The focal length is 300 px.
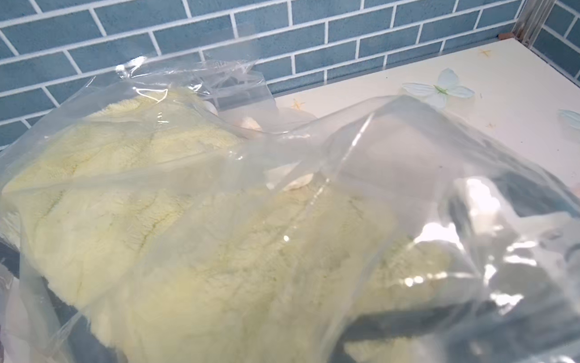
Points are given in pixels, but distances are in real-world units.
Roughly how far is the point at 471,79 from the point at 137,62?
55.2 cm

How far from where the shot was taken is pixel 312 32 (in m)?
0.515

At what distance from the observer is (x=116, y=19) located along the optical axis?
42.9 centimetres

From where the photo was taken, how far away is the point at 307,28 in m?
0.508

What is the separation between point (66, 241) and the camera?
0.659 ft

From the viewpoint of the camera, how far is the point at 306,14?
0.493 m

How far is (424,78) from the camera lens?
54.1 cm

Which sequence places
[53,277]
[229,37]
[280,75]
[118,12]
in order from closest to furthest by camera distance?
[53,277] → [118,12] → [229,37] → [280,75]

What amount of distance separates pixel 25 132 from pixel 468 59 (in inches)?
30.20

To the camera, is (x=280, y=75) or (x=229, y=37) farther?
(x=280, y=75)

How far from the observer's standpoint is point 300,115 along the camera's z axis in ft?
1.671

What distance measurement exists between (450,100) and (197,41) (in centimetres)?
41.6

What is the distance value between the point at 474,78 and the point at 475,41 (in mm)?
134

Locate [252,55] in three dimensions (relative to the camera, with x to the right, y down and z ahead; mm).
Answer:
(-61, -192, 515)

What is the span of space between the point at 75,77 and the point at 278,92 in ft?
1.029

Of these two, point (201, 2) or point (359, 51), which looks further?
point (359, 51)

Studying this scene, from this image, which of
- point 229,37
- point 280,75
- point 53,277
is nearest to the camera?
point 53,277

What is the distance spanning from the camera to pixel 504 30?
616 millimetres

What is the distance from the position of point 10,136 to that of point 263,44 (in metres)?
0.424

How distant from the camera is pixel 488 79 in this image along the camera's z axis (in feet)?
1.719

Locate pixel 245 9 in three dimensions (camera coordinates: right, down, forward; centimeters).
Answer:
(-6.5, -23.5, 46.5)

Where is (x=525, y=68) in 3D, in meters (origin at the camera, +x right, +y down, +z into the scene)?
(0.416, -0.185, 0.533)

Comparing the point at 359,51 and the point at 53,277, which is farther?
the point at 359,51
